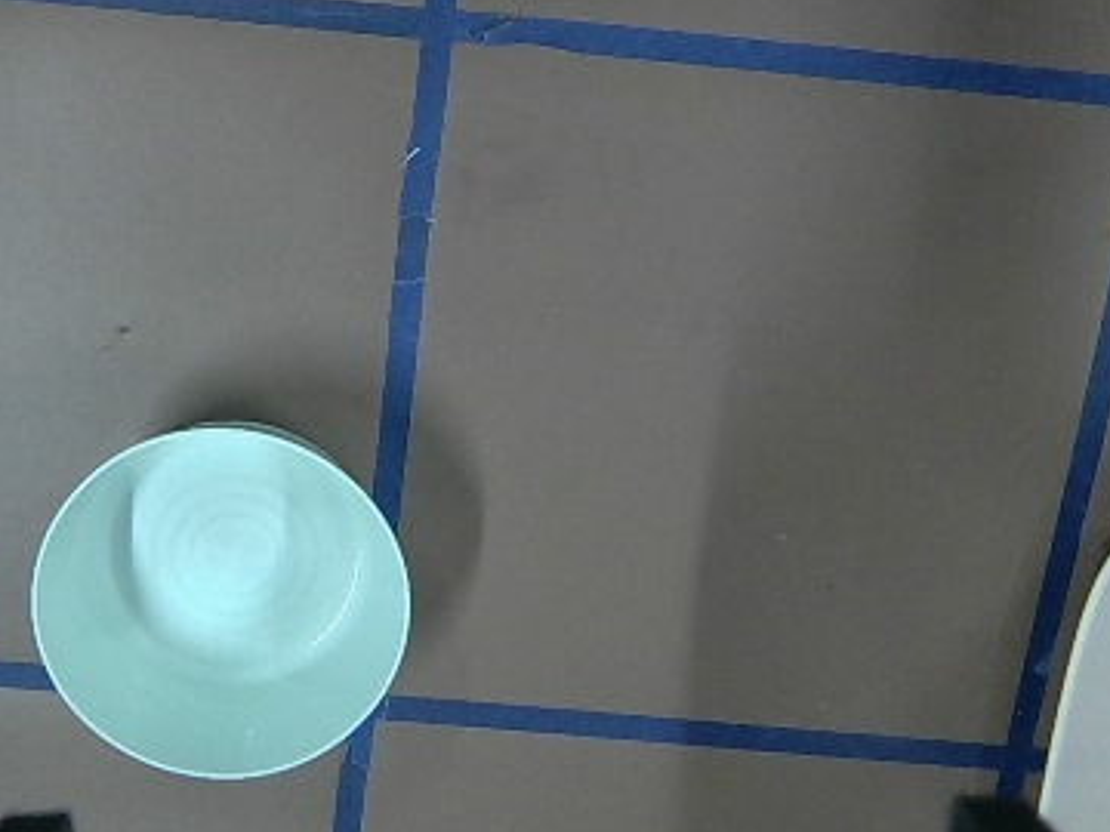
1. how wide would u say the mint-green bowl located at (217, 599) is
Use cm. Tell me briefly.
To grasp the mint-green bowl located at (217, 599), the gripper must open about 12.0 cm.
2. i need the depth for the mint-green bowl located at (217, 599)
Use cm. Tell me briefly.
The estimated depth of the mint-green bowl located at (217, 599) from the camera is 49.9 cm.
